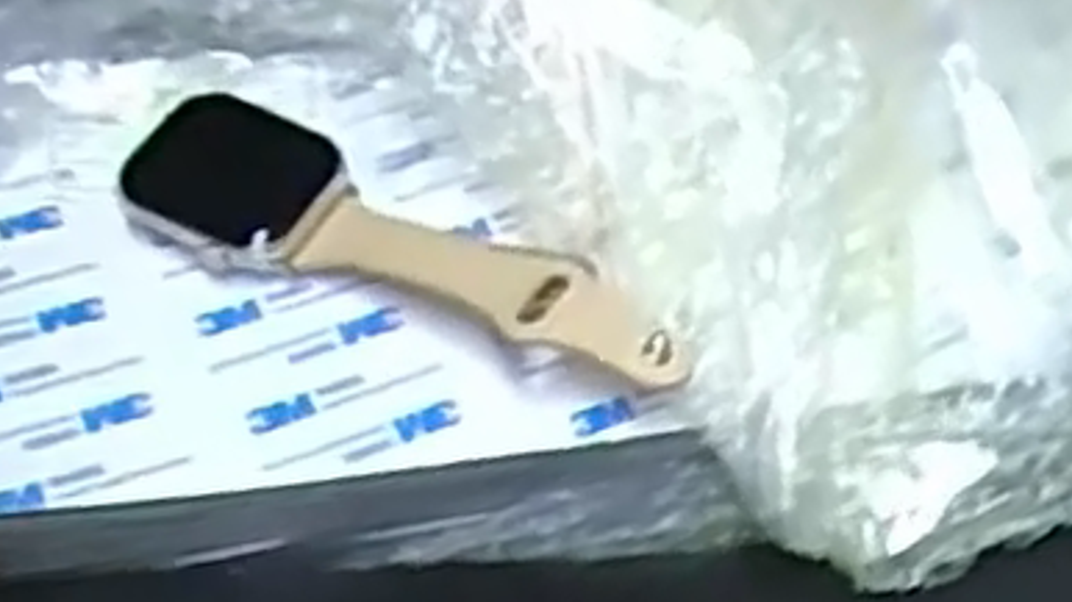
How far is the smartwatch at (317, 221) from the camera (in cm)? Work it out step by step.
Edges: (137, 144), (685, 381)
True span ≈ 12.1 cm
Span in pixels = √((685 − 137)² + (381 − 144)²) = 597 px
Focal length ≈ 1660 px
Depth = focal length × true span ÷ span in pixels = 1660 × 12.1 ÷ 597 = 33.6 cm
